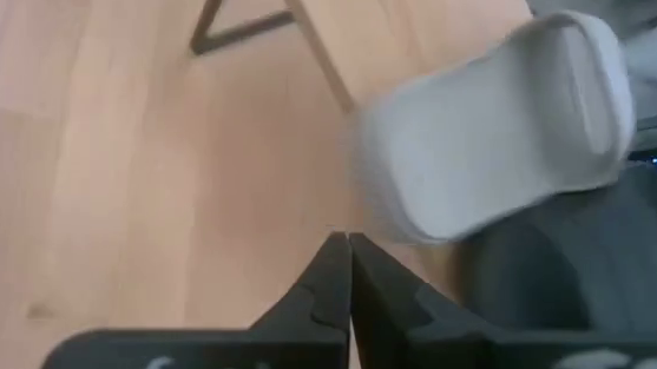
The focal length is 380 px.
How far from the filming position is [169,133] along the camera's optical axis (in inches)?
11.48

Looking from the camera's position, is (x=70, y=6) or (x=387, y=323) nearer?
(x=387, y=323)

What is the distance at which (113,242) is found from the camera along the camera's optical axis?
0.862ft

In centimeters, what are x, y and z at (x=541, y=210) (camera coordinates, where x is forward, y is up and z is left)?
(21.0, -1.4, -11.5)

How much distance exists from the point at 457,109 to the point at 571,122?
8.1cm

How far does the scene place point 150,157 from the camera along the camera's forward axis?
0.282 meters

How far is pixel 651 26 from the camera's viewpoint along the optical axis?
277.2cm

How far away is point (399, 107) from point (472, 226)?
0.072 m

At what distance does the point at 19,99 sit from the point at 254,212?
17.9 cm

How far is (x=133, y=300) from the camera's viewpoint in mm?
264

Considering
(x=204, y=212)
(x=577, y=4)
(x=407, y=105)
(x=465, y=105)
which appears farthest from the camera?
(x=577, y=4)

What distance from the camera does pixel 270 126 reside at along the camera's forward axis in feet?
1.099

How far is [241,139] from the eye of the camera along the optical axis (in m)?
0.320

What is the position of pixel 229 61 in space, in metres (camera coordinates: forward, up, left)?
(0.324, 0.104, 0.084)

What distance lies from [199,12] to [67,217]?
0.191 metres

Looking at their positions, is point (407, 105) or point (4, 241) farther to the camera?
point (4, 241)

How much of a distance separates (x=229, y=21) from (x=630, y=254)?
0.327 meters

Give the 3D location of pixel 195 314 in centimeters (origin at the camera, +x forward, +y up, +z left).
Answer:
(28.4, -9.8, 10.1)

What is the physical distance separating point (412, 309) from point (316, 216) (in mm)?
282

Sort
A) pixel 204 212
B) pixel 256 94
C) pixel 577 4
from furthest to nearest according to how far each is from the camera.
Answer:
pixel 577 4 > pixel 256 94 > pixel 204 212

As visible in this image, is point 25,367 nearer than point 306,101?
Yes

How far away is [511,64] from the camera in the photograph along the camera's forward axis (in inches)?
8.90

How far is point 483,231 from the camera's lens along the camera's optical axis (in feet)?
0.686
